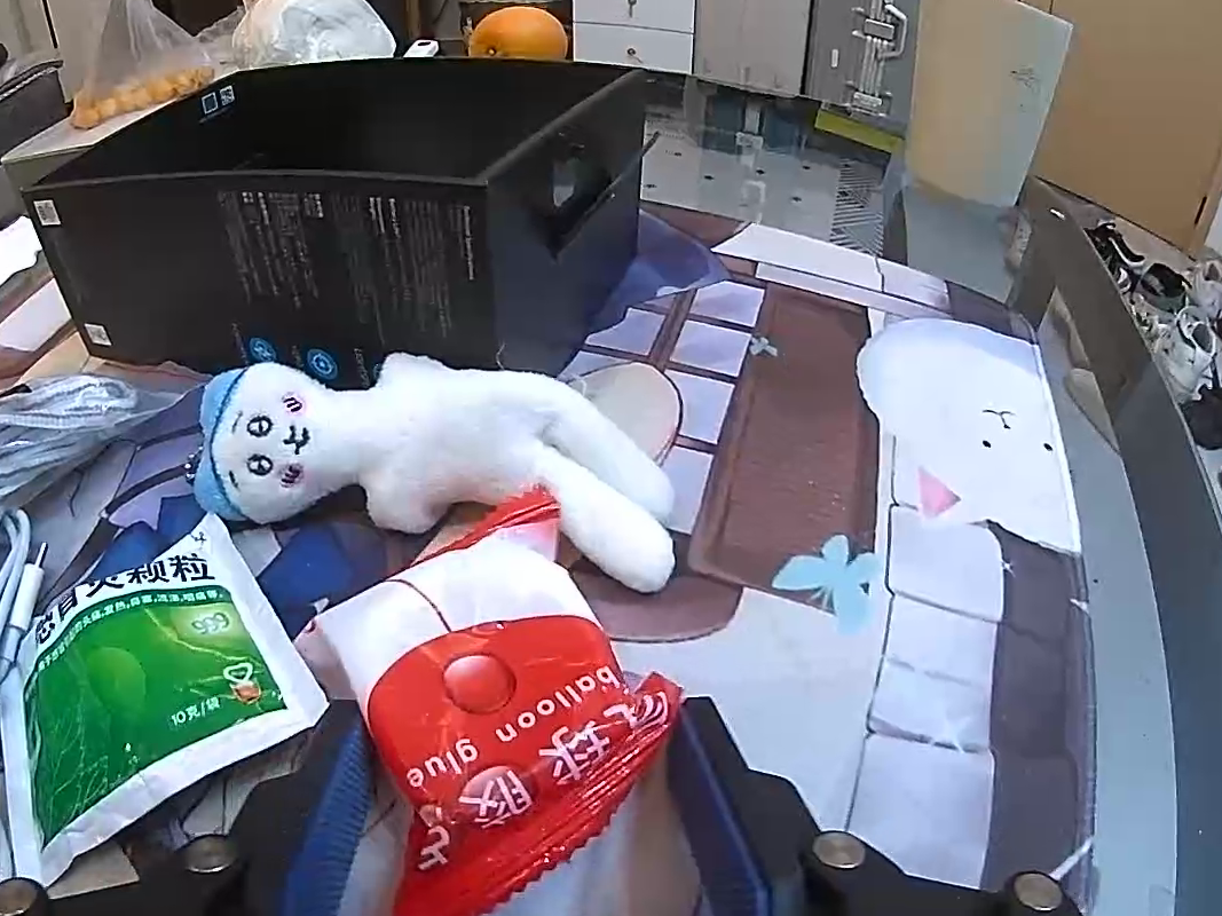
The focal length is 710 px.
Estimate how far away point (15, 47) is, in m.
2.064
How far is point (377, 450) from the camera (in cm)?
14.6
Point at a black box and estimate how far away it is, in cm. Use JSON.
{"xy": [352, 247], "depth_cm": 14.3}
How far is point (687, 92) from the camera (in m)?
1.593
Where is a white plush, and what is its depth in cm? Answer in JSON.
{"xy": [443, 453], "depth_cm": 14.5}
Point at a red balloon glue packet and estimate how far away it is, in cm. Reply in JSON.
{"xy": [512, 763], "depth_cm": 10.3}
